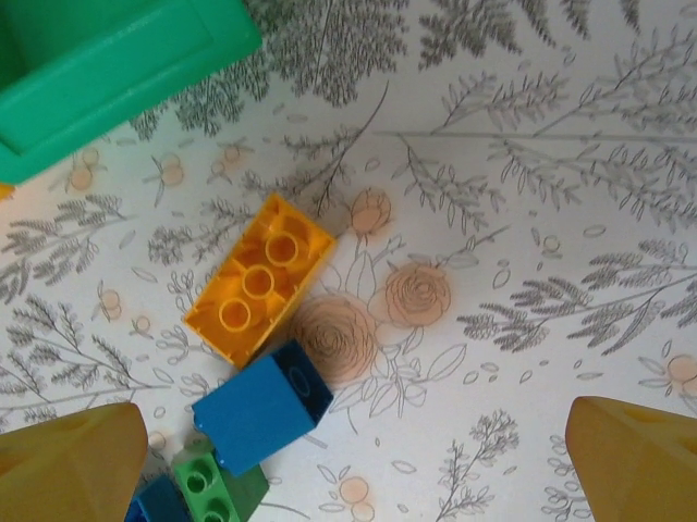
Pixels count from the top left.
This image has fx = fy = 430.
Hey, can you tell whether the orange brick near <259, 280> is left or right of the gripper in this picture?
[A] right
[B] left
[B] left
Seen in this image, does the blue brick near <261, 409> lie left or right of the gripper?
[A] left
[B] right
[A] left
Which way, up or down in the image, would the blue brick near <261, 409> have to slide to end up at the orange brick near <259, 280>?
[A] up
[B] down
[A] up
